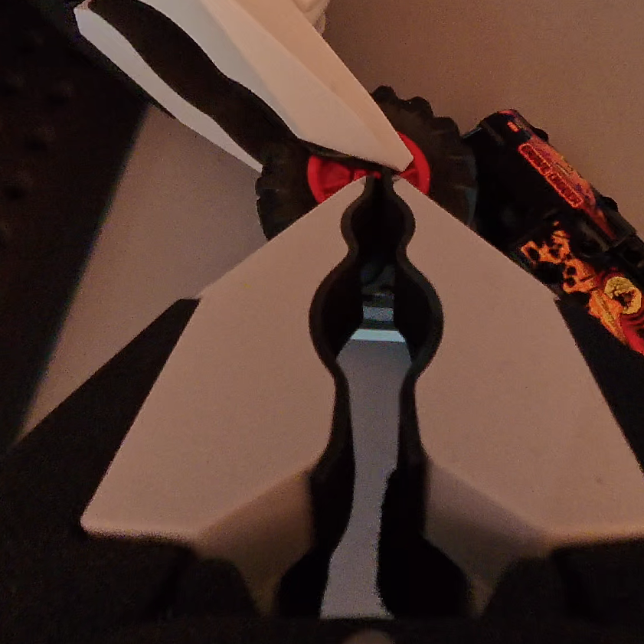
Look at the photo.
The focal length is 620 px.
What depth does the camera see point (18, 428) at? Measure in m. Tell me briefly.

0.253 meters.

Need the closer of point (560, 211) and point (525, 392) to the camera. Tell me briefly.

Point (525, 392).

From where this photo was taken, how far away is point (76, 549)? Measure in m. Answer in a sentence.

I'd say 0.068 meters.

If I'm looking through this camera, how far away is point (193, 503)? Measure in m. Tell me briefly.

0.071 meters or so.

the depth at point (179, 555)? Measure in m. Tell me briefly.

Somewhere near 0.067 meters.

What depth would a depth sensor at the camera report for point (504, 520)? Measure in m. Tell me briefly.

Somewhere near 0.067 meters.

